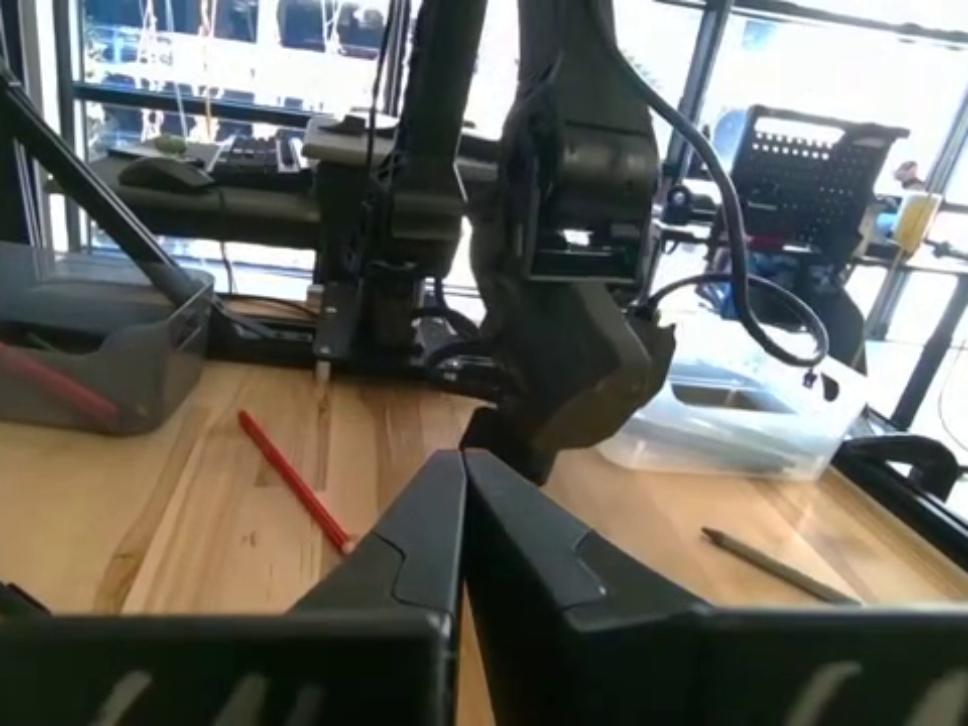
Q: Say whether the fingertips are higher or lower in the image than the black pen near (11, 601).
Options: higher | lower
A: higher
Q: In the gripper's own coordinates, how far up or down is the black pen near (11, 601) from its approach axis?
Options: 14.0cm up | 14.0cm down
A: 14.0cm down
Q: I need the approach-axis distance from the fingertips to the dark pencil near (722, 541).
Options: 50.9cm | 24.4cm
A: 24.4cm
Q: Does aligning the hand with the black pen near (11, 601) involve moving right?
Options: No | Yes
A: No
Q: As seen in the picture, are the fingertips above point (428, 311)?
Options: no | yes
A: no
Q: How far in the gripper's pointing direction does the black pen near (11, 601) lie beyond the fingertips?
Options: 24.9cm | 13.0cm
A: 13.0cm
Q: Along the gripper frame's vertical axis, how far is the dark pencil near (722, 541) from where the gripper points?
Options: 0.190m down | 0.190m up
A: 0.190m down
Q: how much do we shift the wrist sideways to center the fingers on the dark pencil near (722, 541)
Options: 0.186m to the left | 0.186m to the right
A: 0.186m to the right
